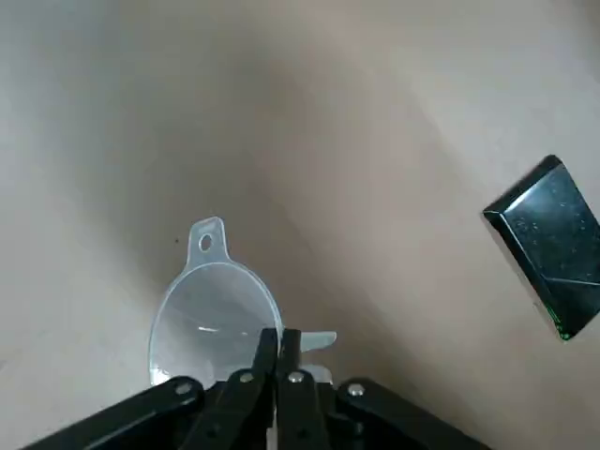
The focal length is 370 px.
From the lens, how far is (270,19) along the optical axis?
0.404 m

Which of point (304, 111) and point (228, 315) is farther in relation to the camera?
point (304, 111)

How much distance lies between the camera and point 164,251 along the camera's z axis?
0.373 metres

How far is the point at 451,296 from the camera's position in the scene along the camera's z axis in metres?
0.443

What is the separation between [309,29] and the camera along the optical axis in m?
0.413

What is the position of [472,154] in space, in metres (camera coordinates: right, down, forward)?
(0.216, -0.096, 0.456)

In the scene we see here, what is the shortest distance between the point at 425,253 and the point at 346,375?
0.170 metres

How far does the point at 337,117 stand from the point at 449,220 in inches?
7.32

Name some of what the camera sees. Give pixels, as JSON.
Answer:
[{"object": "clear funnel", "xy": [214, 327]}]

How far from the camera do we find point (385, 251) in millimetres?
426

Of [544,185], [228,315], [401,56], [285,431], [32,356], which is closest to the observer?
[285,431]

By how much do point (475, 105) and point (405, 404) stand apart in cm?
45.9

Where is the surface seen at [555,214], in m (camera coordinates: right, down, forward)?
(0.329, -0.021, 0.467)

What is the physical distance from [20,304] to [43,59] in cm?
23.9

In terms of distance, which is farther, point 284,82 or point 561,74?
point 561,74

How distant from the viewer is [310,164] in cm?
41.0

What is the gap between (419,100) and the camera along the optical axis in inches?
17.39

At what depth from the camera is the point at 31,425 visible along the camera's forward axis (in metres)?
0.342
